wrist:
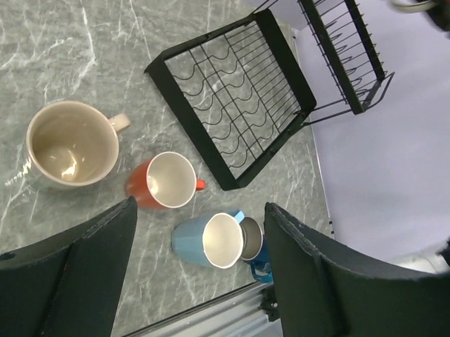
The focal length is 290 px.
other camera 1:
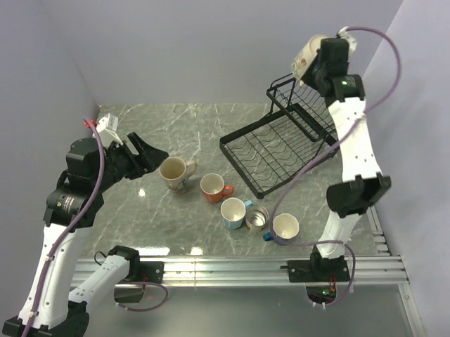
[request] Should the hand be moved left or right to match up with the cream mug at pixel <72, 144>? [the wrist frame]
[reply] left
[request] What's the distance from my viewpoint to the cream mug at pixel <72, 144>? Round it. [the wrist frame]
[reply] approximately 41cm
